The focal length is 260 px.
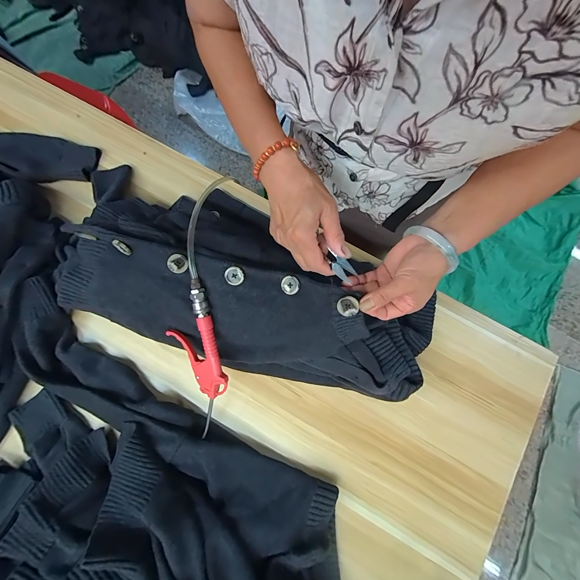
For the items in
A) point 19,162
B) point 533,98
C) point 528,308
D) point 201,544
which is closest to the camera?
point 533,98

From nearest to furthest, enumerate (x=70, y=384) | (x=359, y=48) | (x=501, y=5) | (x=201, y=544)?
1. (x=501, y=5)
2. (x=359, y=48)
3. (x=201, y=544)
4. (x=70, y=384)

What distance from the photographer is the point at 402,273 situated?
0.296 meters

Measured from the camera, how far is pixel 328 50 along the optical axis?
20.8 centimetres

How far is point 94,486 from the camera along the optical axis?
400mm

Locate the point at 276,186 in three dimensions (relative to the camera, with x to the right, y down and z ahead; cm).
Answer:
(-1.5, -11.7, 29.7)

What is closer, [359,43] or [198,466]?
[359,43]

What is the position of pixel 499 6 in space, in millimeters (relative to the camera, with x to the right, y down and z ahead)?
(116, -157, 145)

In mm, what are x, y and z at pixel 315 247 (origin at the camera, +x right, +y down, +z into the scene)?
(29, -48, 296)

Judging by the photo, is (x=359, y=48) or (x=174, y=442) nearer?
(x=359, y=48)

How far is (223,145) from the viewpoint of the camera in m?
1.343

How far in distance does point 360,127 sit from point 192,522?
557mm

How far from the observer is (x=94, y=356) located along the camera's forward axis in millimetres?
456

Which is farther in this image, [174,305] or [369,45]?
[174,305]

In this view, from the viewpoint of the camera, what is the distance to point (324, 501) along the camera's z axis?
0.413 metres

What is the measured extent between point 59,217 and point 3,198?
0.080 m

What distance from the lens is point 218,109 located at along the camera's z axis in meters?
1.402

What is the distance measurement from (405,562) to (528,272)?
1.313 m

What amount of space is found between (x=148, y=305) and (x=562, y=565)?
1.810m

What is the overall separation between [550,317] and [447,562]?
1227mm

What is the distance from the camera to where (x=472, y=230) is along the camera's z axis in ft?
0.928

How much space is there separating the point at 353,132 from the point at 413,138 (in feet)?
0.190

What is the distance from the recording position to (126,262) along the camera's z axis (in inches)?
14.68
